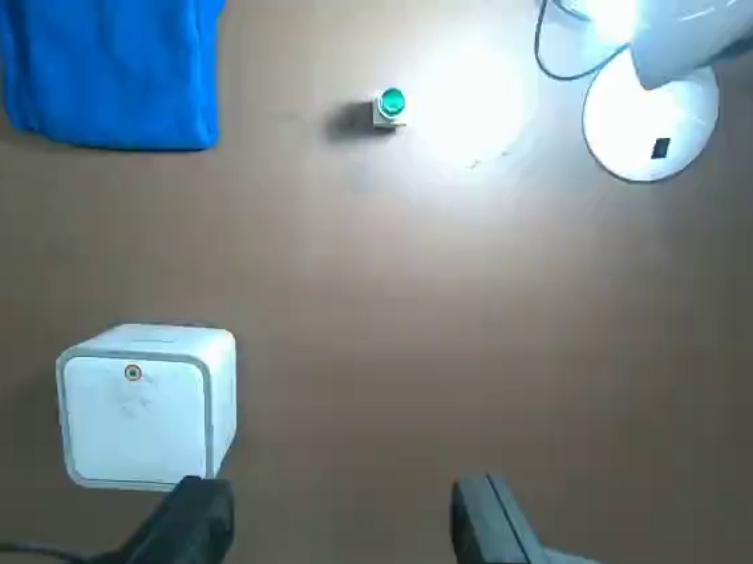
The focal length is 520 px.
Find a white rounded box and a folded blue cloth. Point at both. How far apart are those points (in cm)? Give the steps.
White rounded box: at (150, 406), depth ≈ 50.1 cm
Folded blue cloth: at (110, 68), depth ≈ 49.8 cm
Offset across the image ≈ 33.4 cm
Depth offset = 50.1 − 49.8 = 0.3 cm
Straight-line distance = √(offset across the image² + depth offset²) = √(33.4² + 0.3²) = 33.4 cm
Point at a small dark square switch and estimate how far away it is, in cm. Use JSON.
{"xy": [659, 147], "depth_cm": 52.7}
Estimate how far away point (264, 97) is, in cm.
53.7
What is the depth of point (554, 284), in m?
0.595
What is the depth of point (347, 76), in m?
0.532
